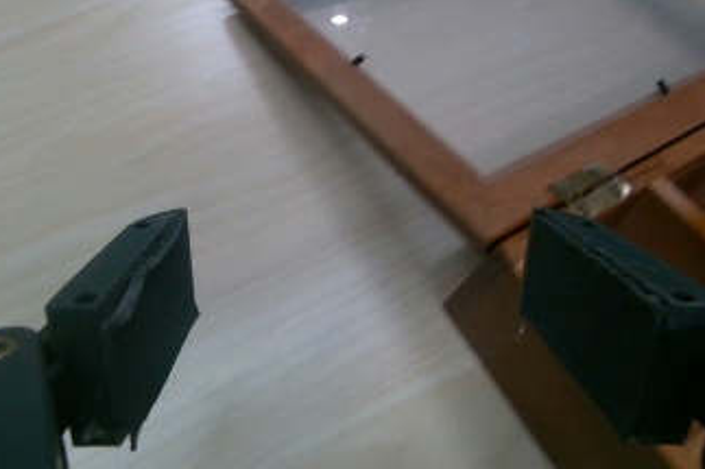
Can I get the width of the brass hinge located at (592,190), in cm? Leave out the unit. 1.5
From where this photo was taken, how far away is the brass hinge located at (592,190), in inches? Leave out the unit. 5.9
